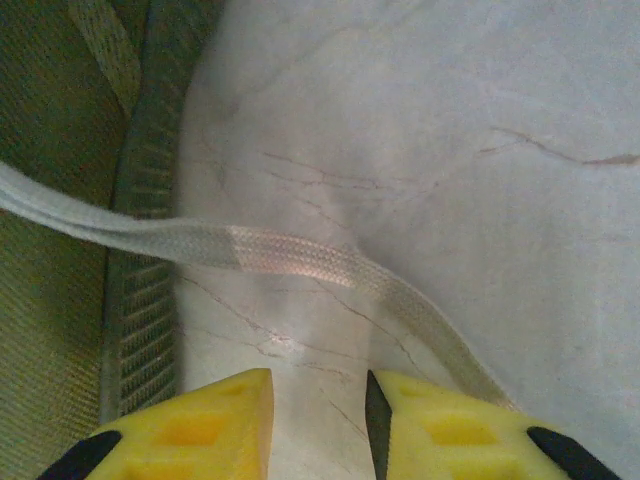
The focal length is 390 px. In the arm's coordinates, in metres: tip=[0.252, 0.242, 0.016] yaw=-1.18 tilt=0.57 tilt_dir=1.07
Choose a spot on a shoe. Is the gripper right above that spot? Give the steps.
Shoe: pixel (60, 331)
Where the gripper would land: (329, 381)
Gap right in the image ≈ -0.038 m
Gap up in the image ≈ 0.019 m
Image right, in the arm's axes = (cos(yaw), sin(yaw)) = (cos(-1.18), sin(-1.18)) = (0.381, -0.925)
Image up, in the arm's axes = (-sin(yaw), cos(yaw)) = (0.925, 0.381)
Move = gap right · image right + gap up · image up = -0.038 · (0.381, -0.925) + 0.019 · (0.925, 0.381) = (0.003, 0.042) m
Goal = tip + move = (0.252, 0.242) + (0.003, 0.042) = (0.255, 0.284) m
Distance to move = √(0.003² + 0.042²) = 0.042 m
Lined up (within 0.02 m)? 0.042 ≥ 0.02, so no
